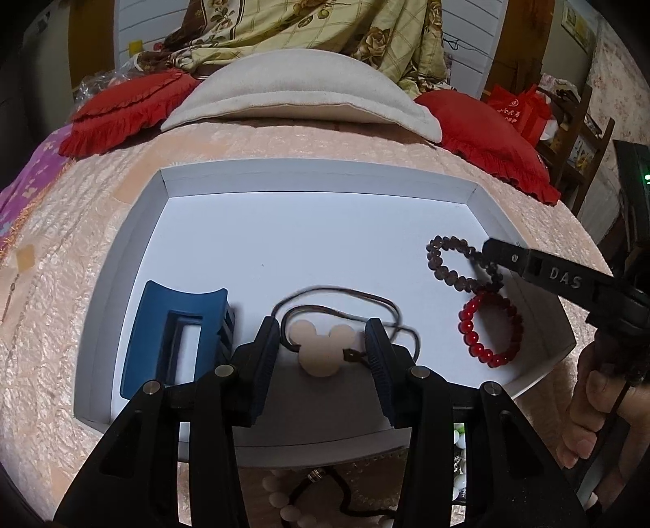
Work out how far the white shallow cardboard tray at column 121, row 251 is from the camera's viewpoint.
0.129m
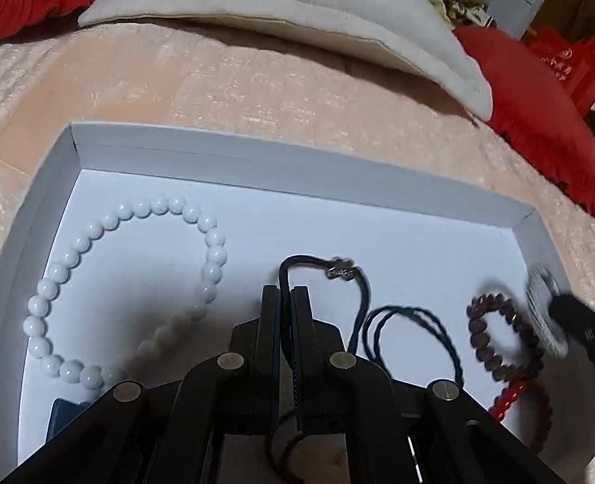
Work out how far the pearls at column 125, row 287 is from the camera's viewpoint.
0.131m
